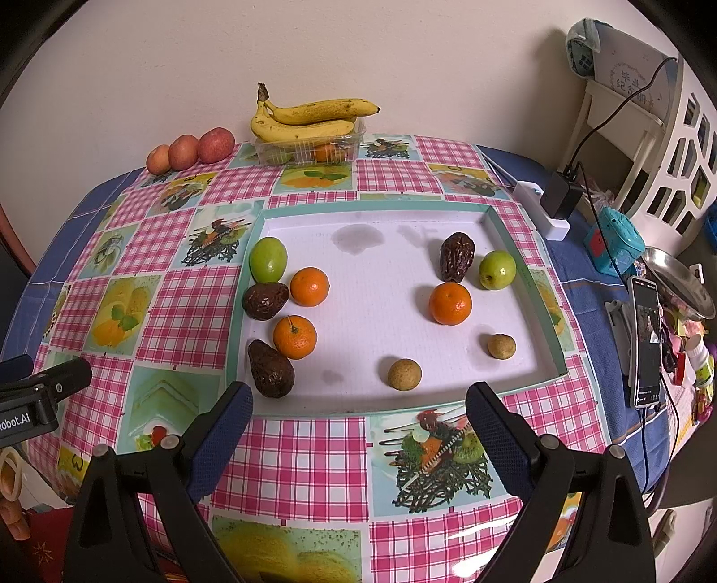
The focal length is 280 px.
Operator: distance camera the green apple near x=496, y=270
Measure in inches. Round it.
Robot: 10
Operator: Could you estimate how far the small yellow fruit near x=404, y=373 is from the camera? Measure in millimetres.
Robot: 202
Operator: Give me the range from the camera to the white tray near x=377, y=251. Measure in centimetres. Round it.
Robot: 29
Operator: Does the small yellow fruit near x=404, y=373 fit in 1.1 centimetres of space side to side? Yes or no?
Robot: no
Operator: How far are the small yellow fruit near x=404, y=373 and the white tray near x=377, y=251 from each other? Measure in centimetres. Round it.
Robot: 14
